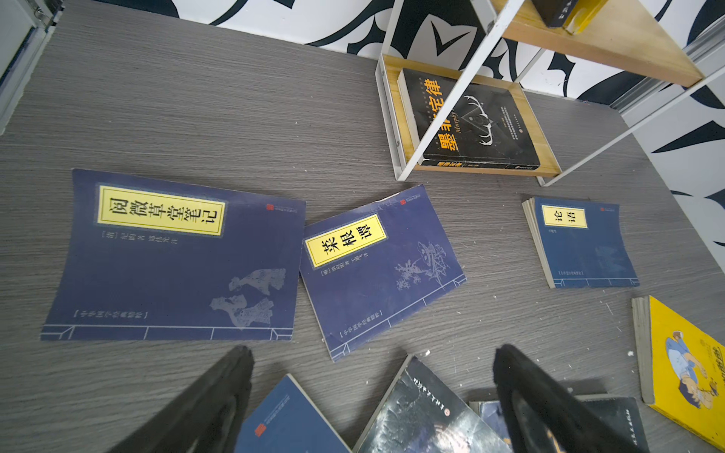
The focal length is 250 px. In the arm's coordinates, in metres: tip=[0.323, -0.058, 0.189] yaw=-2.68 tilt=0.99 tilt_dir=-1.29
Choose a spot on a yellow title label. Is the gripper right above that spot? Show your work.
Yellow title label: at (129, 208)
Spot straight below the gripper: (319, 364)
Gap right in the image ≈ -0.177 m
Gap up in the image ≈ 0.113 m
Image right, in the arm's axes = (cos(yaw), sin(yaw)) = (cos(-2.68), sin(-2.68)) = (-0.895, -0.445)
Image up, in the arm's axes = (-sin(yaw), cos(yaw)) = (0.445, -0.895)
Move = gap right × image right + gap up × image up = -0.177 × (-0.895, -0.445) + 0.113 × (0.445, -0.895) = (0.209, -0.022) m
Goal = tip + move = (0.323, -0.058) + (0.209, -0.022) = (0.532, -0.080) m
Distance to move = √(0.209² + (-0.022)²) = 0.210 m
Lined up (within 0.02 m)? 0.210 ≥ 0.02, so no
